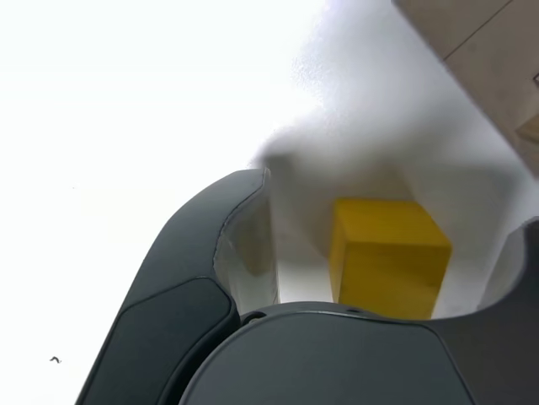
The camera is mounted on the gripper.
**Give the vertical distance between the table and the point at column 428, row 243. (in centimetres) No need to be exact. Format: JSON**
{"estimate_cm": 4}

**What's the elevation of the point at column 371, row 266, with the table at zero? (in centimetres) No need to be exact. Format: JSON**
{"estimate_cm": 4}

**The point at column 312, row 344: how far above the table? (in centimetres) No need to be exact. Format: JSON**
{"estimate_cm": 11}

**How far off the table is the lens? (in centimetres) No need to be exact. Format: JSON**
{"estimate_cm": 15}

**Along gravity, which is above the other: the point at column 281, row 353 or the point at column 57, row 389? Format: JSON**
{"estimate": "point at column 281, row 353"}

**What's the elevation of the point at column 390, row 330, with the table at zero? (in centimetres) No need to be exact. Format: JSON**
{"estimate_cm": 11}

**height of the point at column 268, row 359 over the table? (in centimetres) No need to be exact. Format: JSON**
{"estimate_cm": 11}

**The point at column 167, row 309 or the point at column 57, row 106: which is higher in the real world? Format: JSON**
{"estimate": "point at column 167, row 309"}

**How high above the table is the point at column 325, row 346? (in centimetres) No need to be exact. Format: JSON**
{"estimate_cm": 11}

